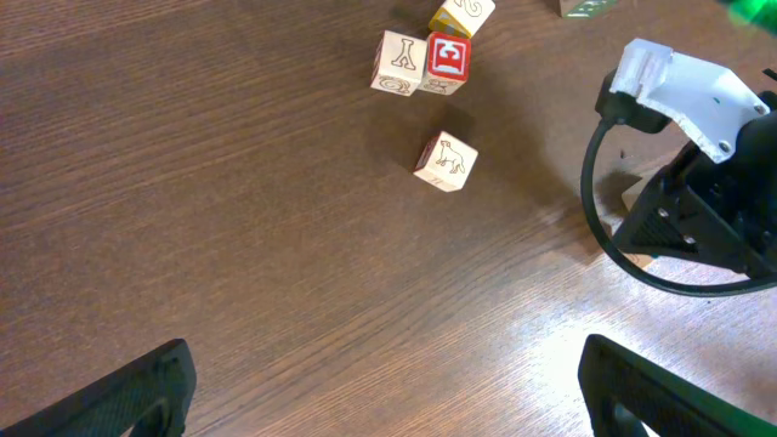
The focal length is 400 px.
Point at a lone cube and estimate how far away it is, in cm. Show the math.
Position in the image: (446, 160)
Endpoints: (433, 185), (459, 139)
Size in the image = sqrt((459 - 433)**2 + (185 - 139)**2) = 53 px
Physical size ~ 3.6 cm
Distance = focal length * physical size / size in the image = 400 * 3.6 / 53 = 27.2 cm
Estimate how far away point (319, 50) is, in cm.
28.1
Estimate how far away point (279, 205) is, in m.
0.272
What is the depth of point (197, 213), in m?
0.260
